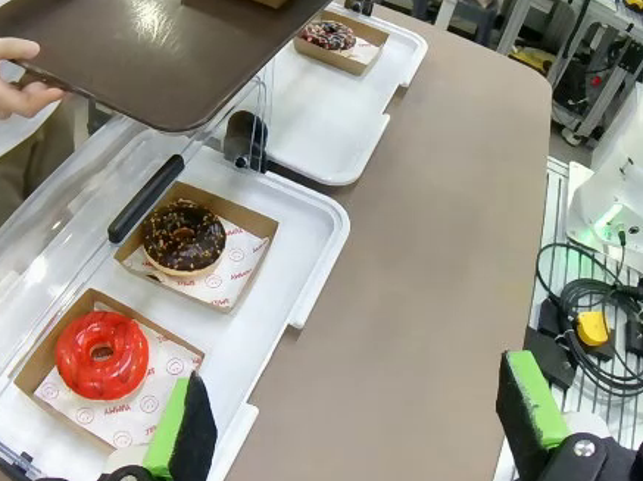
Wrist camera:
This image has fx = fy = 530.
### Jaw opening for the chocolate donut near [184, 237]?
about 3.7 in

